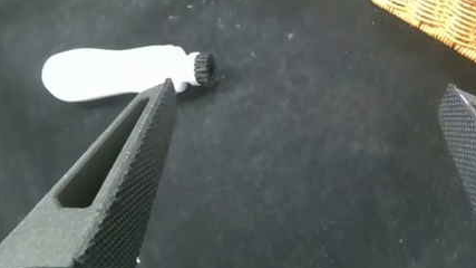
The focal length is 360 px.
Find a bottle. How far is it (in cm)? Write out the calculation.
Location: (88, 74)
Endpoints: (41, 78), (214, 62)
Size in pixels = √((214 − 41)² + (78 − 62)²) = 174 px
Physical size ≈ 15.2 cm
Depth = focal length × physical size ÷ size in pixels = 360 × 15.2 ÷ 174 = 31.4 cm
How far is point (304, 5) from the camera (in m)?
0.34
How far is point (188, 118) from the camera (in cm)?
29.8
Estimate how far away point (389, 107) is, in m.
0.27
